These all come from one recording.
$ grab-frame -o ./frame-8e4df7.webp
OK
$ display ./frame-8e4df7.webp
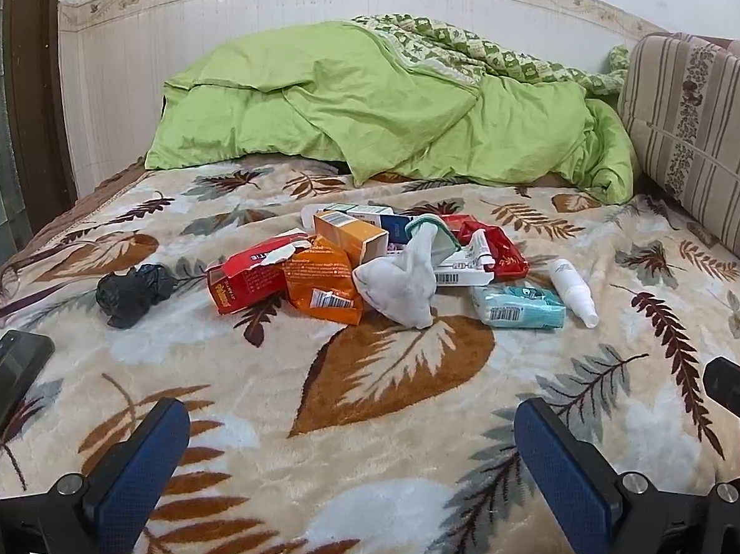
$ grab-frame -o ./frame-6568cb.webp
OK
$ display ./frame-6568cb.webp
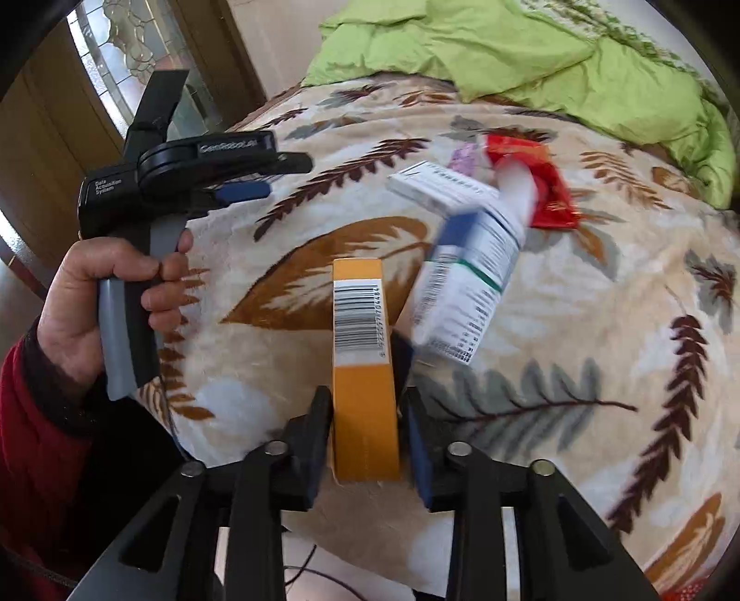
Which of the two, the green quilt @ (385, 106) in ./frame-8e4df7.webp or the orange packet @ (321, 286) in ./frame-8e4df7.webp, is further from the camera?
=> green quilt
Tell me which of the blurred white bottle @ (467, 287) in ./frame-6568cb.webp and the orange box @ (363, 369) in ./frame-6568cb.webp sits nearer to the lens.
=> orange box
